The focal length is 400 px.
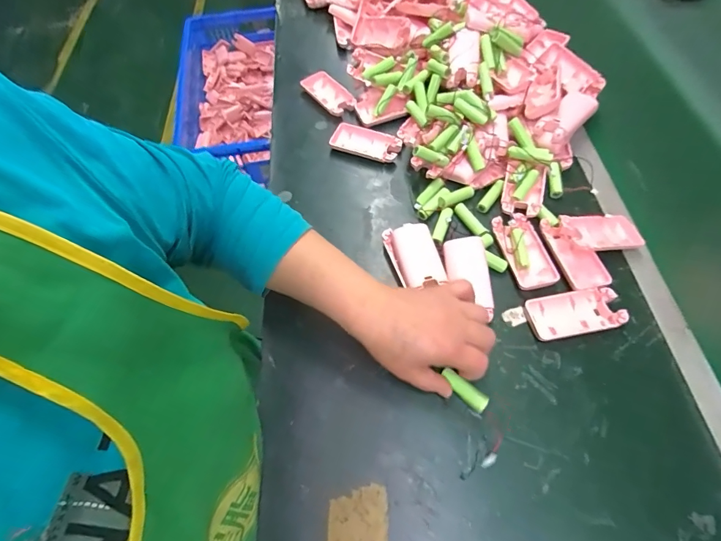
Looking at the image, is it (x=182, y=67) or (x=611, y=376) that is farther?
(x=182, y=67)

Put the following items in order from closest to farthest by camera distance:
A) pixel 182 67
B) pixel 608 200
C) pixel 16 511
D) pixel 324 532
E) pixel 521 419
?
pixel 16 511, pixel 324 532, pixel 521 419, pixel 608 200, pixel 182 67

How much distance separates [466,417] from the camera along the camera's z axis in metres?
0.38

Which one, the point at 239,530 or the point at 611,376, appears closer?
the point at 239,530

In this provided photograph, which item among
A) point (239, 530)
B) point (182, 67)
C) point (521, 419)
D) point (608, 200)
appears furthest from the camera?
point (182, 67)

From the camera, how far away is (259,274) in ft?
1.28

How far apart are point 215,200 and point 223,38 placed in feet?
4.54

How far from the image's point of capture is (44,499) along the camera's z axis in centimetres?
19.2

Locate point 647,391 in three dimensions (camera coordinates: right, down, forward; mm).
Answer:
(277, 117, 385)

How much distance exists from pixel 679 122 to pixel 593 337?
355 millimetres

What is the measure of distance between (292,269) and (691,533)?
15.82 inches

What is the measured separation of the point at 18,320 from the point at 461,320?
0.30 m

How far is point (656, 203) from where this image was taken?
20.58 inches

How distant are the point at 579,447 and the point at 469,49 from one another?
49.6cm

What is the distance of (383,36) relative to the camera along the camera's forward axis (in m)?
0.63

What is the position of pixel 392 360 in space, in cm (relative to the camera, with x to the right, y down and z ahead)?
(2.8, 7.8, 34.8)

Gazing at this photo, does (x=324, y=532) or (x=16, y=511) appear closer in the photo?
(x=16, y=511)

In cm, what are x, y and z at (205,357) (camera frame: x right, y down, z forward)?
(-10.1, 5.7, 26.0)

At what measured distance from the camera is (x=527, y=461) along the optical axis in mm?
360

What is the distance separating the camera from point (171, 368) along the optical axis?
0.24 metres

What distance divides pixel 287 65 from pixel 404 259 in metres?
0.44

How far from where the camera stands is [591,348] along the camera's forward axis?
15.97 inches

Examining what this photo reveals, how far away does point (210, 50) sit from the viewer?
56.54 inches
